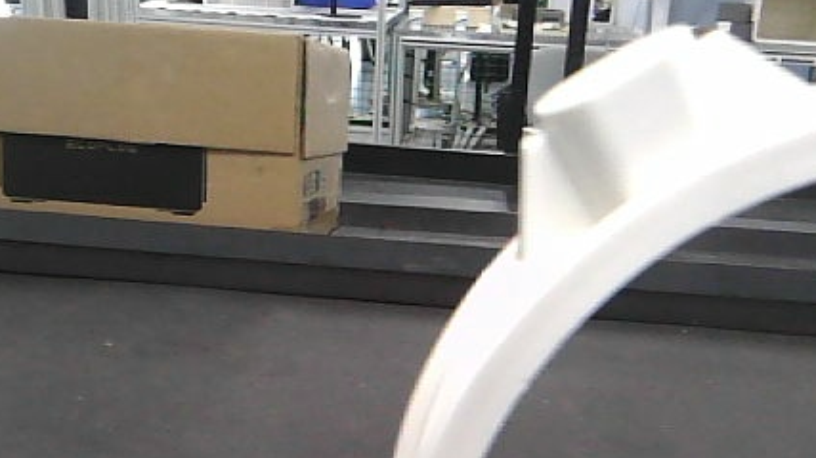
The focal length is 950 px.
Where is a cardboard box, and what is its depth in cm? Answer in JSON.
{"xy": [123, 98], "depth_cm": 103.4}
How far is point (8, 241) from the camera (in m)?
1.077
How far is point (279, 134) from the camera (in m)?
1.028
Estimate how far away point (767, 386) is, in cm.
88.8
